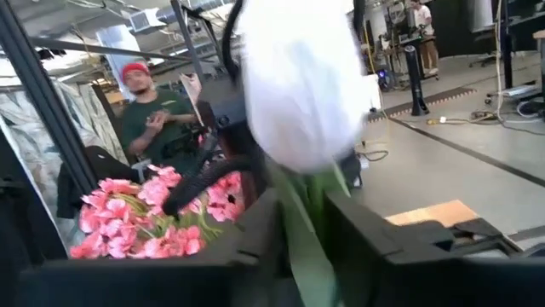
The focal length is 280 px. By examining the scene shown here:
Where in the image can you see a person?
(153, 115)

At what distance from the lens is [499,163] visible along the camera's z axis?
2382 millimetres

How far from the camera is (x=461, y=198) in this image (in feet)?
6.96

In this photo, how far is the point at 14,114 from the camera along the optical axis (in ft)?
7.35

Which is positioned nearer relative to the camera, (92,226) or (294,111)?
(294,111)

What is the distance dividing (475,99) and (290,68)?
16.463ft

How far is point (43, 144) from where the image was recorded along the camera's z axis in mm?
2381

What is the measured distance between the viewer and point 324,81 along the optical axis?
0.280 ft

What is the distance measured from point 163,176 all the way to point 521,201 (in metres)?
2.42

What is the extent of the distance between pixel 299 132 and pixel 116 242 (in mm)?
294

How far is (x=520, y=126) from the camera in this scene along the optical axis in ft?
9.39

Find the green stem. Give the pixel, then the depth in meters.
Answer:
(311, 205), 0.098 meters

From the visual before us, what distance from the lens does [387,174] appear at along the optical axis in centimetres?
286.8

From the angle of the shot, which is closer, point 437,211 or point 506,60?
point 437,211

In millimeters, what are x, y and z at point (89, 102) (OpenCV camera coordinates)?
(-2007, -549, 3014)

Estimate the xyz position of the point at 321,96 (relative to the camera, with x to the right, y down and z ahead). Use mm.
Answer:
(15, -17, 86)

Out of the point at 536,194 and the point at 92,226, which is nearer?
the point at 92,226

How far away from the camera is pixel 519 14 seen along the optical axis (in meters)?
3.02

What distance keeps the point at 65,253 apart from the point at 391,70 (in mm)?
5517

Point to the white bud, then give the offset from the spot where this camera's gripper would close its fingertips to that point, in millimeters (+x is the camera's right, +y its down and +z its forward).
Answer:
[297, 85], offset (-3, -39, -23)
